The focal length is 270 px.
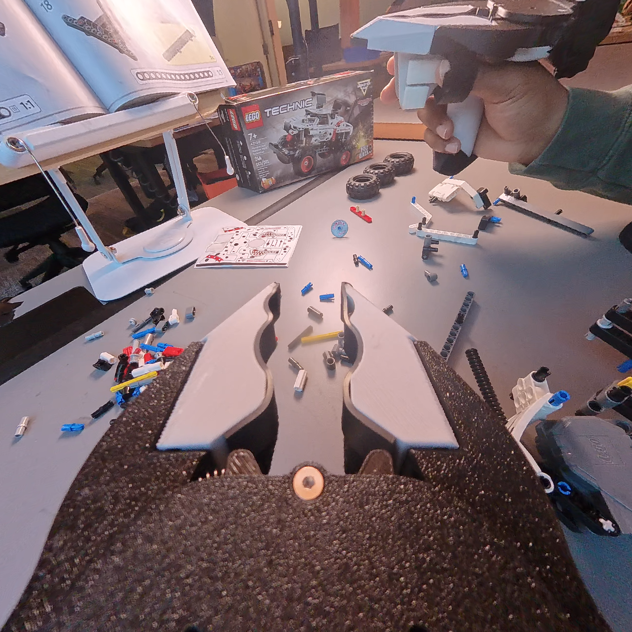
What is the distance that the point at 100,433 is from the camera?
0.210 metres

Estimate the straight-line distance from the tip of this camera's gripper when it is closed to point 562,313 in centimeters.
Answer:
22.9

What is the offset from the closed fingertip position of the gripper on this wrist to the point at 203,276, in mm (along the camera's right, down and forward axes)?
(-147, -37, 194)

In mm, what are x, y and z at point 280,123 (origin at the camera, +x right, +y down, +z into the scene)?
(-62, -335, 462)

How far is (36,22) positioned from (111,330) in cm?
28.8

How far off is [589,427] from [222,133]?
24.90 inches

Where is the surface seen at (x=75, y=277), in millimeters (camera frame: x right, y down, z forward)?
(-353, -57, 389)

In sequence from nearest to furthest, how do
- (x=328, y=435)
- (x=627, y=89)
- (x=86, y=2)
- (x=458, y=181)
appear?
(x=328, y=435), (x=627, y=89), (x=86, y=2), (x=458, y=181)

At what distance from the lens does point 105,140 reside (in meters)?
0.278

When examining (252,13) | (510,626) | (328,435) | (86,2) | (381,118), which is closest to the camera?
(510,626)

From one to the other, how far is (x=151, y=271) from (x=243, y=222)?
0.515 ft

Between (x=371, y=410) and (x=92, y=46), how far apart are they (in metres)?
0.411

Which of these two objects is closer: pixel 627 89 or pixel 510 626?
pixel 510 626

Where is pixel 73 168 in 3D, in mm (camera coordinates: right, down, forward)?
(-3346, -2039, 3654)

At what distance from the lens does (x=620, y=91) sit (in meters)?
0.232

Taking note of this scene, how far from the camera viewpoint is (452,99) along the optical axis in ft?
0.734

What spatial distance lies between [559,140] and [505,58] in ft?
0.317

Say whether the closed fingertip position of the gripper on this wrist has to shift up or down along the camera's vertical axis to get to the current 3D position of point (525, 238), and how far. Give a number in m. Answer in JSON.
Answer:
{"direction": "up", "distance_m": 0.077}

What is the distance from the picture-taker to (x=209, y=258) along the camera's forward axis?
1.205 ft

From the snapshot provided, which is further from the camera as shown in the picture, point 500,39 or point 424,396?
point 500,39

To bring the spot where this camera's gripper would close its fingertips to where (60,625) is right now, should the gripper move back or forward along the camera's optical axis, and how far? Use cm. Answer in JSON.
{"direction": "back", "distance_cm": 11.6}

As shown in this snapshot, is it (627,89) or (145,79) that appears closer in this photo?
(627,89)

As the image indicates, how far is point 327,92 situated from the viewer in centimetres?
46.6

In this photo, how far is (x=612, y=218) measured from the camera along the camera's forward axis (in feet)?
1.038

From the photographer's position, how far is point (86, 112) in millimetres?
255

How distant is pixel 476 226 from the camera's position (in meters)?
0.344

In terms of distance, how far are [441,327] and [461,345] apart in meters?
0.024
